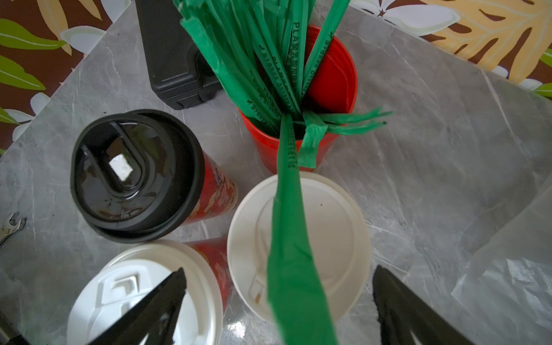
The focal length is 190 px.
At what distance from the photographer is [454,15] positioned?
305 mm

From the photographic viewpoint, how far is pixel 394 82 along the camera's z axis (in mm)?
320

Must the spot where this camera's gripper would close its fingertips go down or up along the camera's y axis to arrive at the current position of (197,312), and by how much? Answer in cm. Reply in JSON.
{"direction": "down", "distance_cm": 2.3}

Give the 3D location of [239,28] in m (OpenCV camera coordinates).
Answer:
(-0.024, -0.091, 0.131)

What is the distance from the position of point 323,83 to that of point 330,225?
0.161 meters

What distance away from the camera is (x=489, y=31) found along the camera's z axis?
297mm

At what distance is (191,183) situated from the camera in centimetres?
13.4

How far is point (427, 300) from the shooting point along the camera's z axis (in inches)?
10.24

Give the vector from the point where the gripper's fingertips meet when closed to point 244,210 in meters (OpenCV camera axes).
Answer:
(-0.019, -0.029, 0.023)

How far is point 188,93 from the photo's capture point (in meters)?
0.292

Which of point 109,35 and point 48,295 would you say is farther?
point 109,35

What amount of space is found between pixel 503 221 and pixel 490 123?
13.9 cm

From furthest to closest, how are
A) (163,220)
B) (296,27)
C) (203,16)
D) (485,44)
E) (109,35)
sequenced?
(109,35)
(485,44)
(296,27)
(163,220)
(203,16)

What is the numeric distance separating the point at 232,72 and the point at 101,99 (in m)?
0.364

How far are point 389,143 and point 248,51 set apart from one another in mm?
254

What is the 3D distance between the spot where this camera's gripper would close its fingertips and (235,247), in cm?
3.0

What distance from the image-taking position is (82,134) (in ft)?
0.404

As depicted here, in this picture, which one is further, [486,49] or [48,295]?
[486,49]

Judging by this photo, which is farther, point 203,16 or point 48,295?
point 48,295

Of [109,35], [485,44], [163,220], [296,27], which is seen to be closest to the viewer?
[163,220]

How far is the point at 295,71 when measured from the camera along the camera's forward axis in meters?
0.190

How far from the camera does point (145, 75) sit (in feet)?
1.144

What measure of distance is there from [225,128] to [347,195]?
25.1 centimetres

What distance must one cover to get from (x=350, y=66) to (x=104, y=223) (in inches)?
8.14

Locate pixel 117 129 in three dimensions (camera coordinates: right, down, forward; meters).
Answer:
(-0.103, -0.026, 0.126)

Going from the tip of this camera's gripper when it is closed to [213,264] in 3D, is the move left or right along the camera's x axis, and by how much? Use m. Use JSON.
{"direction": "left", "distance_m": 0.045}

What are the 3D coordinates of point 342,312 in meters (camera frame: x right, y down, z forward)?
(0.038, 0.074, 0.109)
